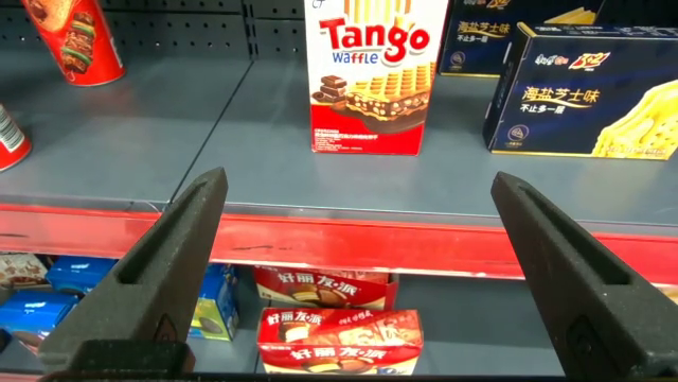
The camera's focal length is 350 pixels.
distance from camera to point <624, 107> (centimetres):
29.3
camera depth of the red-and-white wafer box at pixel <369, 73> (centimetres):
27.2
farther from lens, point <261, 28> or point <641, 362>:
point <261, 28>
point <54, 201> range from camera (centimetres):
27.5
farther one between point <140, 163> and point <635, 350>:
point <140, 163>
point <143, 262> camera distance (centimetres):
8.2
